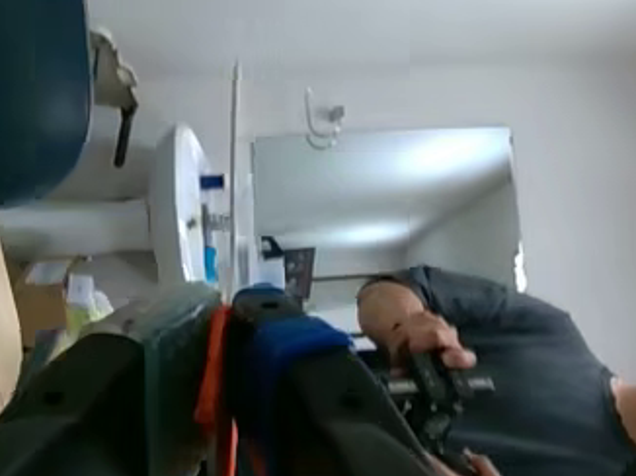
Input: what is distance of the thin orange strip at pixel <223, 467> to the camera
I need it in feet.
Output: 0.4 feet
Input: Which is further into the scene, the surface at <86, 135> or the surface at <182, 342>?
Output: the surface at <86, 135>
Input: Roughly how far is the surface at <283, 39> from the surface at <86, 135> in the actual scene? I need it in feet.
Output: 6.7 feet
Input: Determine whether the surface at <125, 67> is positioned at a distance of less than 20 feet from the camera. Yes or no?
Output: yes
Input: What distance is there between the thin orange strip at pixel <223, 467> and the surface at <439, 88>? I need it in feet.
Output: 9.1 feet
